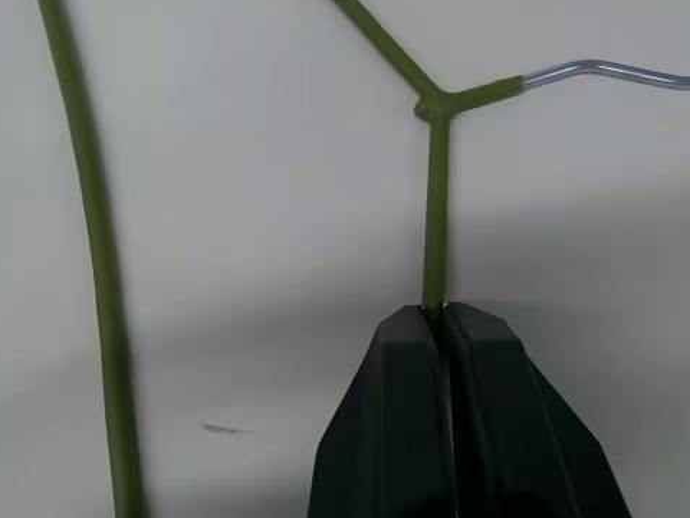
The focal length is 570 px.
Operator: What depth does the camera see the spot at pixel (371, 194) at? Reply in plain English.
Robot: Its depth is about 10.8 cm.
Operator: Estimate, in the real 3D scene, the distance from the spot at pixel (604, 354) to the spot at pixel (291, 12). Reply in plain English.
Robot: It comes to 9.4 cm.
Operator: What depth does the camera see the spot at pixel (568, 190) at? Reply in plain English.
Robot: 10.5 cm.
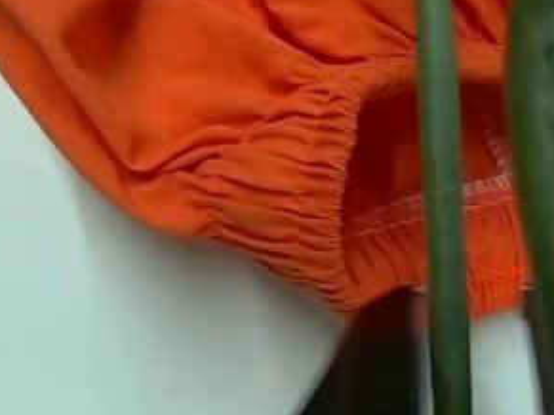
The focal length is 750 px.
Operator: What depth does the camera see the spot at pixel (250, 42) at? Reply in plain English.
Robot: Its depth is about 13.9 cm.
Operator: Estimate, in the real 3D scene, the distance from the spot at pixel (84, 297) to the spot at pixel (65, 271). Reply in plain English.
Robot: It comes to 0.7 cm.
Operator: What depth does the camera see the spot at pixel (65, 117) at? Reply in plain English.
Robot: 13.3 cm.
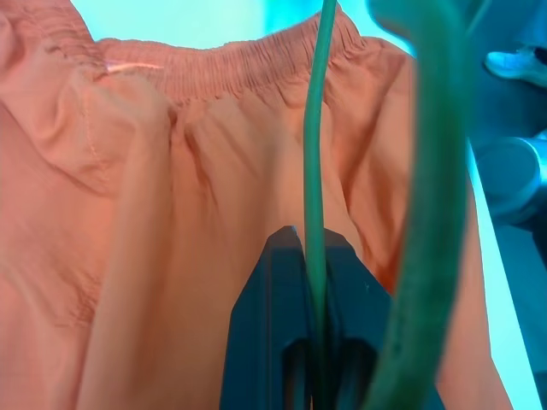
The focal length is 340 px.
Operator: What depth does the camera see the spot at pixel (497, 301) at? Reply in plain English.
Robot: Its depth is about 17.4 cm.
Operator: Estimate, in the real 3D scene, the distance from the spot at pixel (73, 102) to the spot at pixel (16, 361). Reply in plain English.
Robot: It comes to 11.9 cm.
Operator: What depth does the camera see the spot at pixel (73, 102) at? Reply in plain English.
Robot: 16.9 cm.
